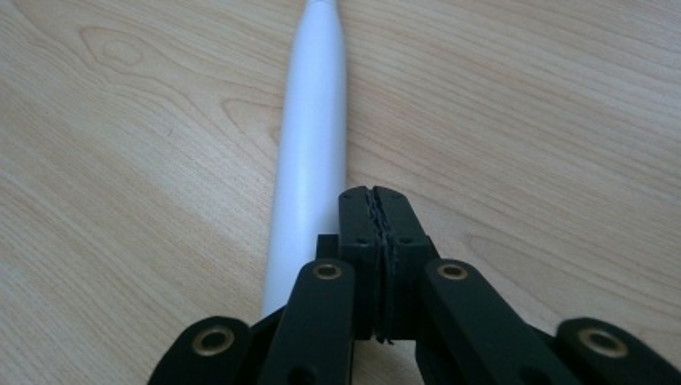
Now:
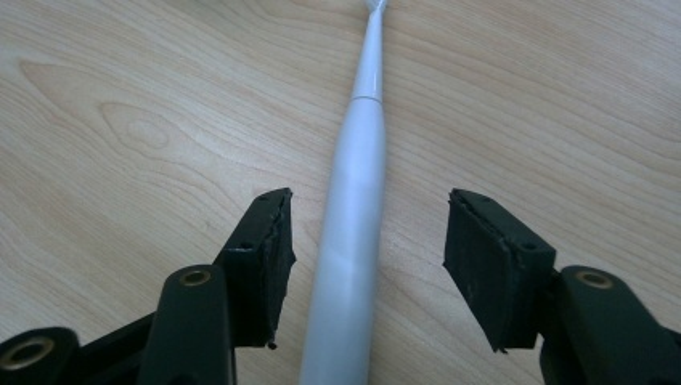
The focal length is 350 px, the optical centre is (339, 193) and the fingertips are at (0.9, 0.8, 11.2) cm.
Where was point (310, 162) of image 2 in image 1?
[280, 74]
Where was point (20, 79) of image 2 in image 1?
[9, 9]
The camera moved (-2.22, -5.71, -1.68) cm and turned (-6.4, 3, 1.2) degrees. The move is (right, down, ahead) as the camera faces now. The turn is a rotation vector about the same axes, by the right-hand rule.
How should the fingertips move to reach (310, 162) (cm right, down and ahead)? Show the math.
Match in image 1: (280, 74)
Lens distortion: small
With the camera's turn undone = (280, 74) rotated by (6.4, -3, -1.2) degrees = (255, 28)
Parallax in y = 28 − 162 = -134 px
Pixels from centre = 28 − 193 = -165 px
Depth = (focal length × move down − pixels from centre × move ahead) ÷ parallax = (350 × (-5.71) − (-165) × (-1.68)) ÷ (-134) = (-1998.5 − 277.2) ÷ (-134) = -2275.7 ÷ (-134) = 17.0 cm
Right of the camera = (x − centre x) × depth ÷ focal length = (310 − 339) × 17.0 ÷ 350 = -1.4 cm
Down from the camera = (y − centre y) × depth ÷ focal length = (162 − 193) × 17.0 ÷ 350 = -1.5 cm
Offset = (right, down, depth) − fingertips = (-1.4, -1.5, 17.0) − (0.9, 0.8, 11.2) = (-2.3, -2.3, 5.8) cm
If I closed now, would that point be between the fingertips? no
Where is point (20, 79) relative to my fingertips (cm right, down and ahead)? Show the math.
Match in image 1: (9, 9)
Lens distortion: small
With the camera's turn undone = (9, 9) rotated by (6.4, -3, -1.2) degrees = (-58, -48)
Parallax in y = -48 − 79 = -127 px
Pixels from centre = -48 − 193 = -241 px
Depth = (focal length × move down − pixels from centre × move ahead) ÷ parallax = (350 × (-5.71) − (-241) × (-1.68)) ÷ (-127) = (-1998.5 − 404.88) ÷ (-127) = -2403.38 ÷ (-127) = 18.9 cm
Right of the camera ≈ -17.4 cm
Down from the camera ≈ -6.2 cm
Offset = (right, down, depth) − fingertips = (-17.4, -6.2, 18.9) − (0.9, 0.8, 11.2) = (-18.3, -7.0, 7.7) cm
If I closed now, would that point be between the fingertips? no
